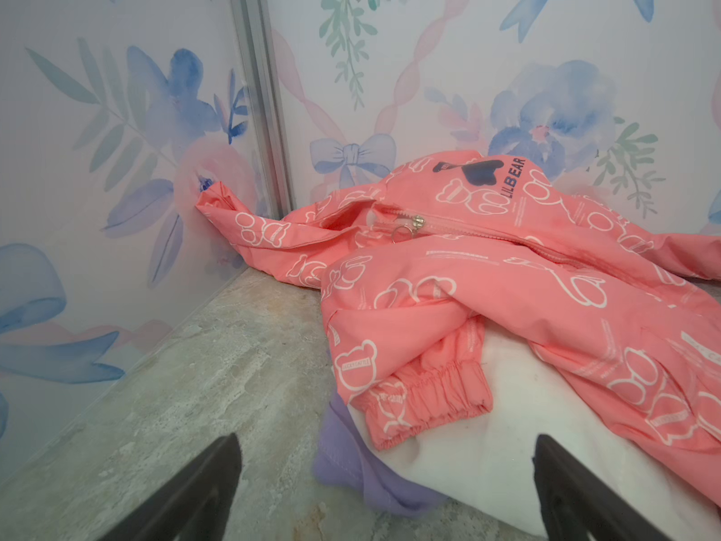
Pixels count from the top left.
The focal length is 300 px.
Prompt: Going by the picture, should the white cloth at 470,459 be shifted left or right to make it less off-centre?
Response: Left.

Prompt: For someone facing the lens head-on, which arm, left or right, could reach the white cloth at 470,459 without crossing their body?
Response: Left.

